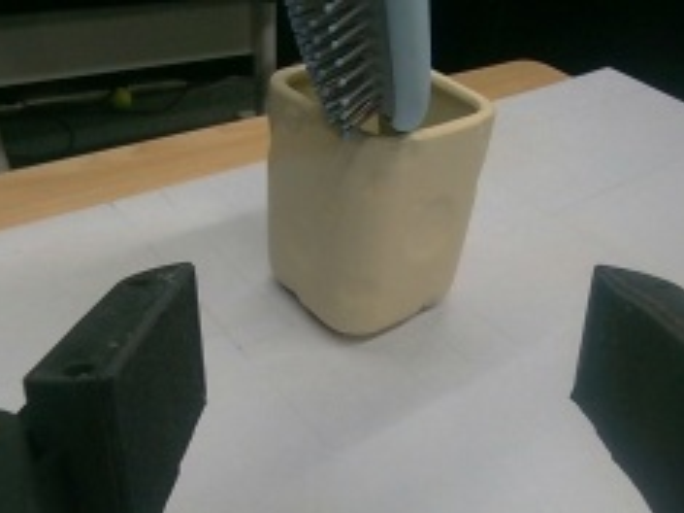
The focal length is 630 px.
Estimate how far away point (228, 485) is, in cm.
24.7
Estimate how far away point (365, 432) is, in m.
0.273
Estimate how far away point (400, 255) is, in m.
0.280
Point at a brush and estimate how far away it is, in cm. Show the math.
Position in the image: (362, 36)
Endpoints: (307, 67), (429, 67)
Apparent size = 429 - 307 = 122 px
Physical size ≈ 4.1 cm
Depth = focal length * physical size / apparent size = 630 * 4.1 / 122 = 21.2 cm
